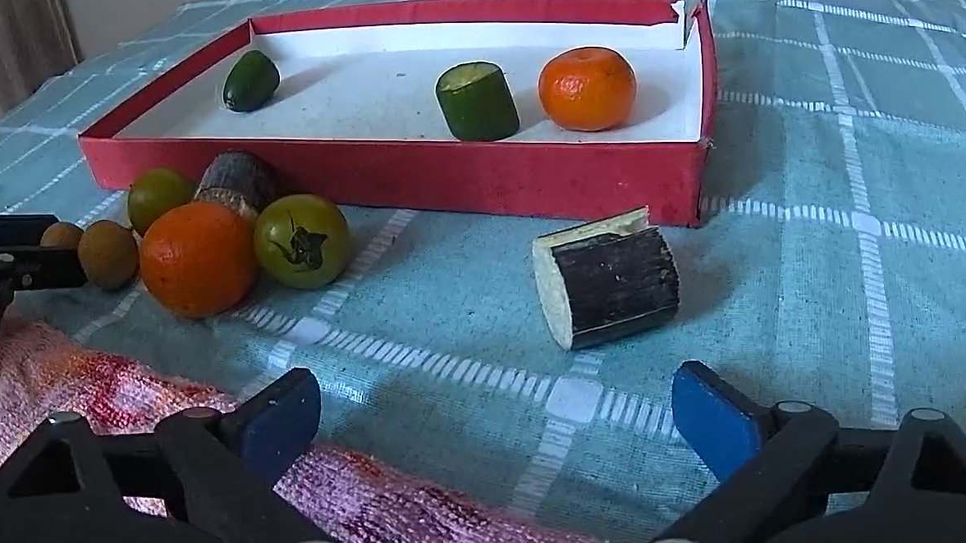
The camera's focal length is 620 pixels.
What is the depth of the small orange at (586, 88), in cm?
27.8
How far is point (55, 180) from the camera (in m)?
0.32
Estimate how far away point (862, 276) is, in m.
0.18
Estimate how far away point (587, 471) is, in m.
0.14
